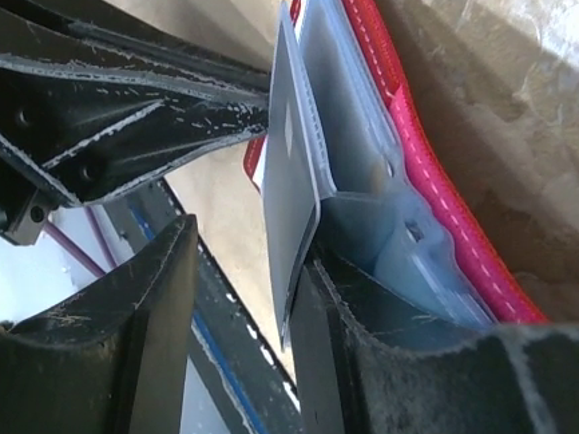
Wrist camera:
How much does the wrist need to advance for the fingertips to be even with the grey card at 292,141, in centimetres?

Something like 1.0 centimetres.

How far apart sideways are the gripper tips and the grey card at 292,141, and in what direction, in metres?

0.014 metres right.

